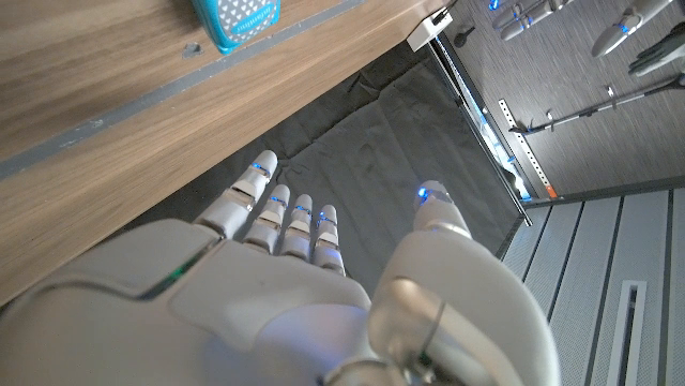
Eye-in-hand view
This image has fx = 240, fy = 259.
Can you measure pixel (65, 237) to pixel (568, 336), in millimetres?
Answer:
1886 millimetres
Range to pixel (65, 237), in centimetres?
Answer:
28.0 centimetres
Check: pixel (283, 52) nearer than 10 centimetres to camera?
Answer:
No
